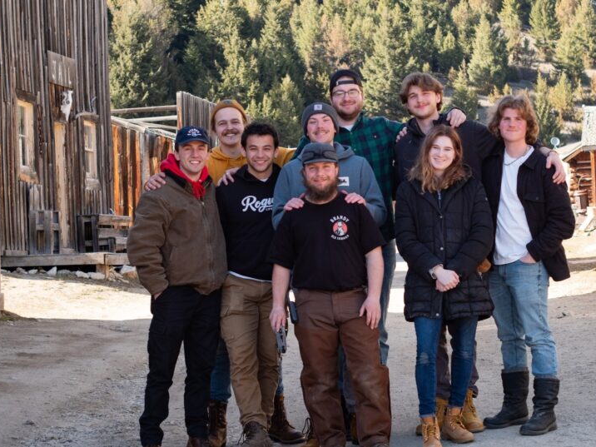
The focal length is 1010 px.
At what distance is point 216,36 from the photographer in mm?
64805

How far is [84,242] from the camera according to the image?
19.0 m

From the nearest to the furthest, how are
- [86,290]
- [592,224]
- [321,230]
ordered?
[321,230], [86,290], [592,224]

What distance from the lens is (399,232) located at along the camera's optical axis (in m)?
5.97

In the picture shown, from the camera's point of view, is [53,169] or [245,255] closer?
[245,255]

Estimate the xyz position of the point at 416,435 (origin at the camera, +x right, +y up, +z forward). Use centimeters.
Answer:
(72, -129, 614)

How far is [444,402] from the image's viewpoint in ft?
19.8

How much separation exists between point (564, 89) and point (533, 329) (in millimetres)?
76496

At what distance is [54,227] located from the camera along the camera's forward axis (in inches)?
694

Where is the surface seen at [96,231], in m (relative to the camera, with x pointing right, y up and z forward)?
(-3.76, -0.16, 19.02)

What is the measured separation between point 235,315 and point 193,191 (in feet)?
2.56

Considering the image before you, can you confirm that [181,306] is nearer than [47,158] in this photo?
Yes

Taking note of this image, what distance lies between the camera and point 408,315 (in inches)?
235

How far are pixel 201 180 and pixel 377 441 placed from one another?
74.3 inches

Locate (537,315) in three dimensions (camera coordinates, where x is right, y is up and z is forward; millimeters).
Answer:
(1458, -558, 6121)

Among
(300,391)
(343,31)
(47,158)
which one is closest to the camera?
(300,391)

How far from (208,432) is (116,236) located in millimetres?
13861

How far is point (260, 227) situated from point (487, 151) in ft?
4.91

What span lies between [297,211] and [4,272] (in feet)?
35.2

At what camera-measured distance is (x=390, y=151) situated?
6.55 metres

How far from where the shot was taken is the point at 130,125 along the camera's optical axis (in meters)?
25.0

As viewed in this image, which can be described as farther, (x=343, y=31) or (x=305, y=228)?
(x=343, y=31)

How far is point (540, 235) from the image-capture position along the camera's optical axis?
6.10 metres
